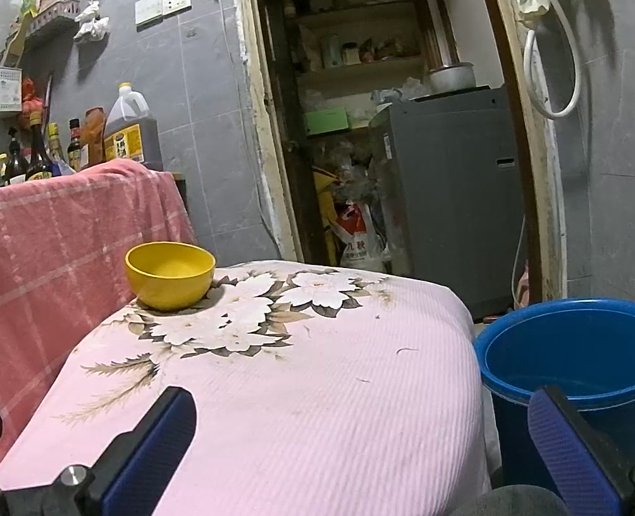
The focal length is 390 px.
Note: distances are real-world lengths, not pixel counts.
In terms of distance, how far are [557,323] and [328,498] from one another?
45.6 centimetres

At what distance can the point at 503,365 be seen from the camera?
0.470 meters

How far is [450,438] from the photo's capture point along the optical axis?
0.807 ft

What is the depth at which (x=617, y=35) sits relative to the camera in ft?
1.811

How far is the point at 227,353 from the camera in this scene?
1.298 ft

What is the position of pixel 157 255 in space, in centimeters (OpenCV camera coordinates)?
(-26.1, -0.6, 59.6)

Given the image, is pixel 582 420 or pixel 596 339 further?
pixel 596 339

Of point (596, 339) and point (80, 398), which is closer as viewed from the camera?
point (80, 398)

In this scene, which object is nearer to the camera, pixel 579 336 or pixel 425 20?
pixel 579 336

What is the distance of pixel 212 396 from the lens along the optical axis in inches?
12.31

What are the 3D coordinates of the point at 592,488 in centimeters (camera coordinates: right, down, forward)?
(5.9, 5.0, 5.8)

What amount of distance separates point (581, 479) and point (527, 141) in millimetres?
1062

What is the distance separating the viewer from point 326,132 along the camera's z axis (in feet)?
6.477

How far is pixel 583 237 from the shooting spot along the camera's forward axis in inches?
34.94

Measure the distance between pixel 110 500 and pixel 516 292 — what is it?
4.746 ft

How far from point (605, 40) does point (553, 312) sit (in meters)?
0.673

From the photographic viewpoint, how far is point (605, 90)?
2.199 ft
